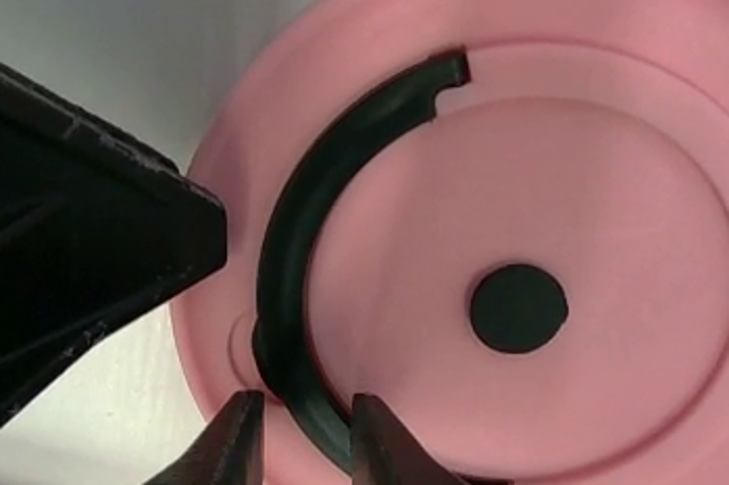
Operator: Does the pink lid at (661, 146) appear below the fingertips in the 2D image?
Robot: No.
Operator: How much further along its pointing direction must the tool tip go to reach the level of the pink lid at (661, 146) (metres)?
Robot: Approximately 0.021 m.
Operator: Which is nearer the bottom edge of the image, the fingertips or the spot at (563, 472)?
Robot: The spot at (563, 472) is closer to the bottom edge than the fingertips.
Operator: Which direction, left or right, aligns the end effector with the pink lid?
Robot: I'm going with right.
